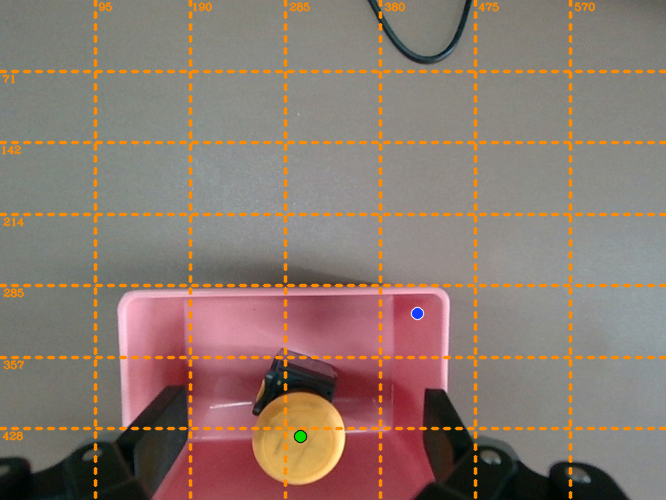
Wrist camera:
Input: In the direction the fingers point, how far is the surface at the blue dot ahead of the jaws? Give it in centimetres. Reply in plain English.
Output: That'd be 5.3 centimeters.
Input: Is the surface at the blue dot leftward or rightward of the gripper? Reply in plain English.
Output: Right!
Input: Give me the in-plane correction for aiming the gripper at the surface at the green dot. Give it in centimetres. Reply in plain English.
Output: Roughly 0.4 centimeters left and 1.7 centimeters down.
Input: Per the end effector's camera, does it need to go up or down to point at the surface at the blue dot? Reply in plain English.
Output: The answer is up.
